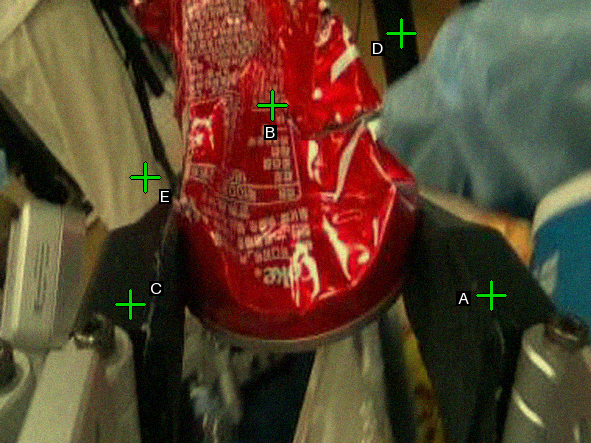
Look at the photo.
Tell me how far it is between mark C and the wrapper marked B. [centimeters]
4.8 centimeters
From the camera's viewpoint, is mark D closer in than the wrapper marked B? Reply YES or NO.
NO
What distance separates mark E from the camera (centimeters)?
115.4 centimeters
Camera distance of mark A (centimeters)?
10.0 centimeters
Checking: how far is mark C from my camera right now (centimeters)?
9.6 centimeters
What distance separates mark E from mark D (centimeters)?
71.8 centimeters
